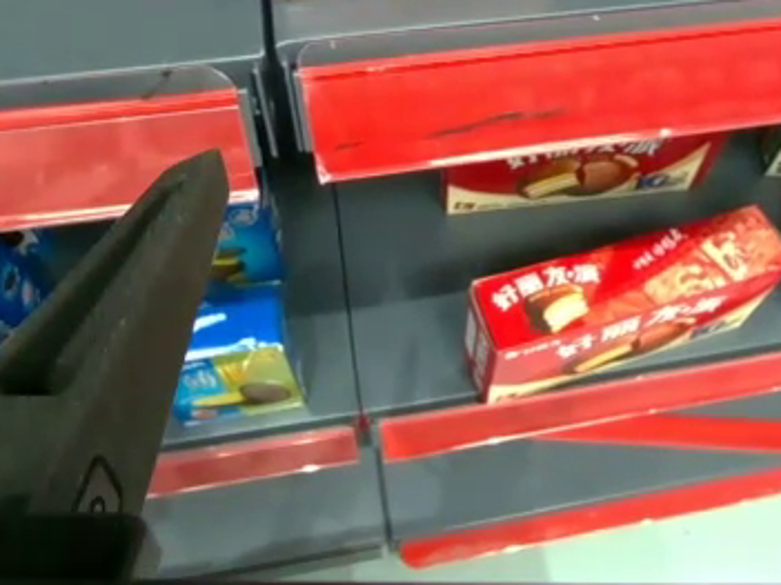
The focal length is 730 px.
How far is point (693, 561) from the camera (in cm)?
98.5
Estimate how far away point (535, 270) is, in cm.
48.7
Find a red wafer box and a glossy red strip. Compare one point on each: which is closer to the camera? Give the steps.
Red wafer box: at (579, 312), depth ≈ 47.6 cm
Glossy red strip: at (414, 112), depth ≈ 22.5 cm
Compare the depths: 22.5 < 47.6
Closer to the camera: glossy red strip
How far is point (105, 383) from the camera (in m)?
0.079
